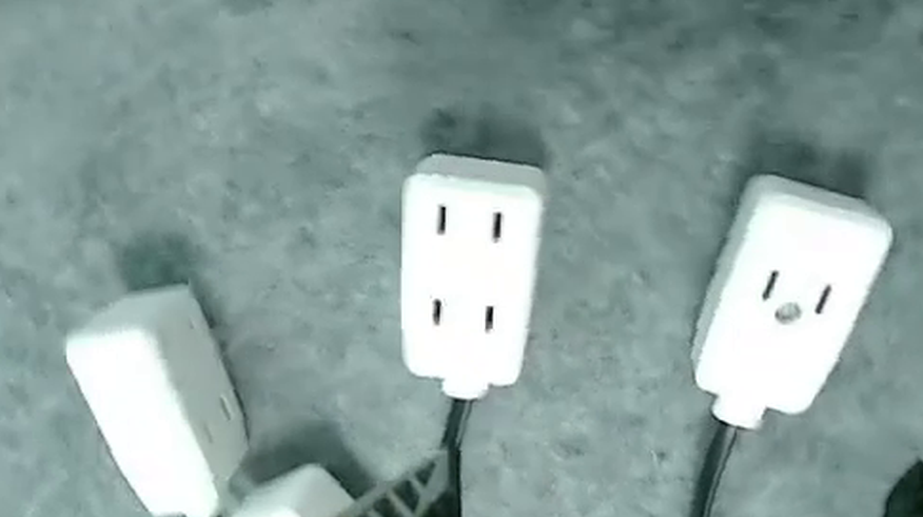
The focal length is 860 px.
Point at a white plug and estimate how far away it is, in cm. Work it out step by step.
Pixel: (805, 251)
Edges: (740, 427), (827, 192)
Size in the image = √((827 - 740)² + (427 - 192)²) = 251 px
True size ≈ 5.8 cm
Distance = focal length × true size / size in the image = 860 × 5.8 / 251 = 19.9 cm
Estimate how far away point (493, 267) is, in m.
0.19
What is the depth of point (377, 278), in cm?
21.4
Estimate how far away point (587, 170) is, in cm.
20.1
